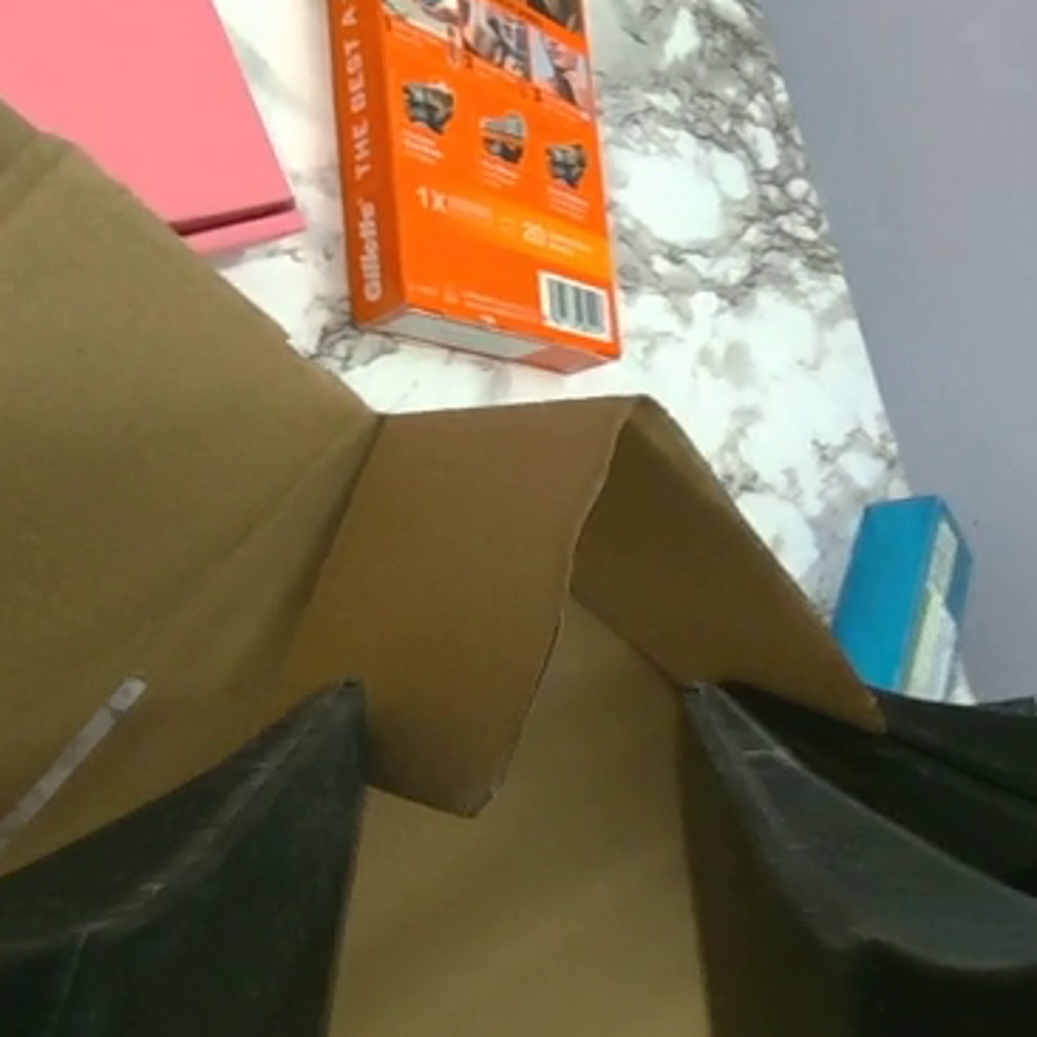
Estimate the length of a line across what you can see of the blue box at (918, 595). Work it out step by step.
Physical span ~ 6.2 cm
Endpoints: (841, 585), (965, 602)
Span in the image = sqrt((965 - 841)**2 + (602 - 585)**2) = 125 px
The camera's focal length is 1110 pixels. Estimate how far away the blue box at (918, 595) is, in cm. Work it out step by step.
Distance from the camera = focal length * physical span / span in the image = 1110 * 6.2 / 125 = 55.1 cm
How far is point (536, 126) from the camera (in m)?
0.36
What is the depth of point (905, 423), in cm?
65.5
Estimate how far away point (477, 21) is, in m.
0.35
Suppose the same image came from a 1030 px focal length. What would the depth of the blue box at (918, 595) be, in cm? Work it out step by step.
Distance from the camera = focal length * physical span / span in the image = 1030 * 6.2 / 125 = 51.1 cm
